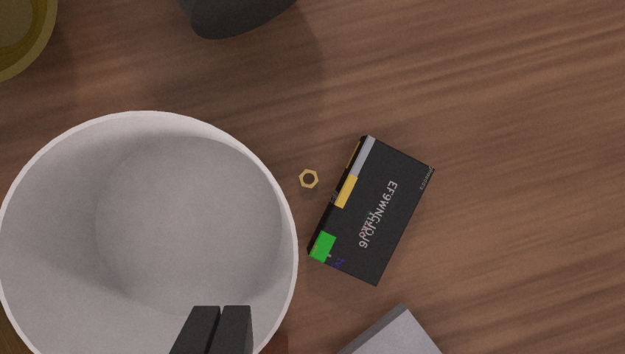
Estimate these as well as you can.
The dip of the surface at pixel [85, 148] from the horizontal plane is 85 degrees.
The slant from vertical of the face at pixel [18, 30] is 90 degrees.
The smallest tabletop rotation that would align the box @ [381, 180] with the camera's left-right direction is 64 degrees.
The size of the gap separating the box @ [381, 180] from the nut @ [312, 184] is 1.1 centimetres.
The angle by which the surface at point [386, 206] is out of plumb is 90 degrees.
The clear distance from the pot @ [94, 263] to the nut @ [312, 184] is 1.3 centimetres.
